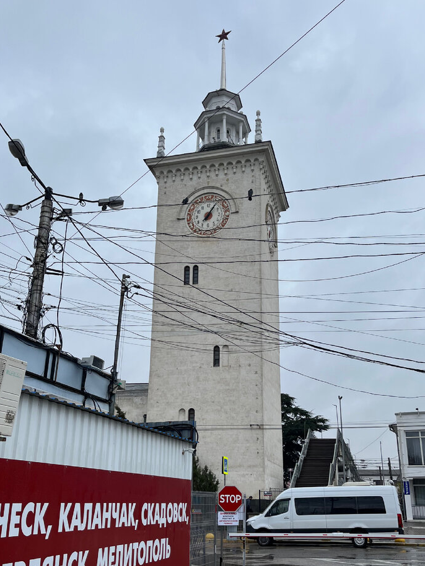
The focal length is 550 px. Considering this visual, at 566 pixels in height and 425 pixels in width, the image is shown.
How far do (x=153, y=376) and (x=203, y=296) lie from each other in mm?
6149

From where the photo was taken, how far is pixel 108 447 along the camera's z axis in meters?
6.56

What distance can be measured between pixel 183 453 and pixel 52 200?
696 cm

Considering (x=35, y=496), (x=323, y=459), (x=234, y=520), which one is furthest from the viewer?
(x=323, y=459)

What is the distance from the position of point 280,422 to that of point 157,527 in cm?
3127

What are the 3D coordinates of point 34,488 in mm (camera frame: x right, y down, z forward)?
(-1684, 1942, 5185)

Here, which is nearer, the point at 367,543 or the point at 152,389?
the point at 367,543

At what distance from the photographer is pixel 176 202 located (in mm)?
40437

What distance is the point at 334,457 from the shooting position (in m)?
38.5

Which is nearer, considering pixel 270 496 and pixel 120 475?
pixel 120 475

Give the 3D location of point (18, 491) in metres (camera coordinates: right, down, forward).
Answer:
(-1.76, 1.90, 4.98)

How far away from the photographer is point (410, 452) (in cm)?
3804

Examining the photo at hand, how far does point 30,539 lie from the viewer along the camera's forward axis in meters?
5.02

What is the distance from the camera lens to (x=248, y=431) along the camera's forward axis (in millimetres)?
33371

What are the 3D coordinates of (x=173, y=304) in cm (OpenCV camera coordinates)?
(-259, 148, 3712)

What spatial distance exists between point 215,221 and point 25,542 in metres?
34.6

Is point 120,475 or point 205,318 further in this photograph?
point 205,318

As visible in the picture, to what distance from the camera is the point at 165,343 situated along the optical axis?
36659 mm

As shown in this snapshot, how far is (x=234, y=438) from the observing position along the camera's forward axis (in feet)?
110

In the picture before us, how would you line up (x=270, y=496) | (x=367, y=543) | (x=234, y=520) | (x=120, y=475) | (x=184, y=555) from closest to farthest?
(x=120, y=475) < (x=184, y=555) < (x=234, y=520) < (x=367, y=543) < (x=270, y=496)

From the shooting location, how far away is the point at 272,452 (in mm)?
35260

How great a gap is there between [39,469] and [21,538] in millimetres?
633

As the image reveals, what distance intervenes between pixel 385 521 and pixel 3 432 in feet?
74.4
